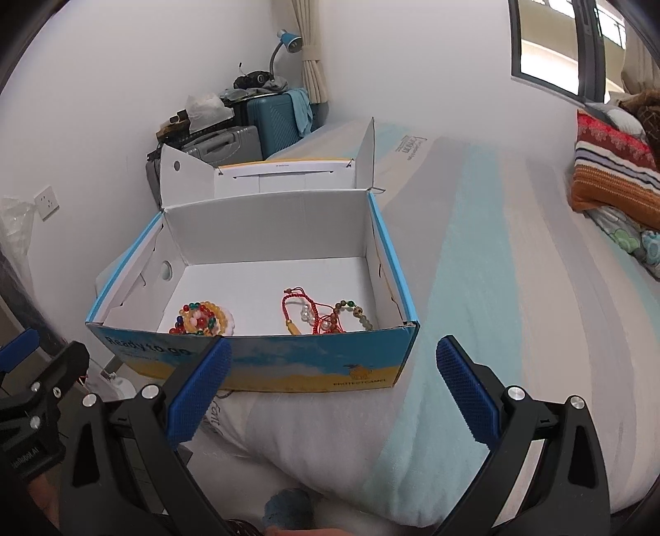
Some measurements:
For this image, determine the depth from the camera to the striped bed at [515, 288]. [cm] 34.7
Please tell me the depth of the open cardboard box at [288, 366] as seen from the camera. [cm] 20.4
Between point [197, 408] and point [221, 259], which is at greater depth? point [221, 259]
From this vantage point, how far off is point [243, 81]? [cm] 86.8
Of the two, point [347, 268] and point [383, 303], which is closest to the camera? point [383, 303]
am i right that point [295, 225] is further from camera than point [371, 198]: yep
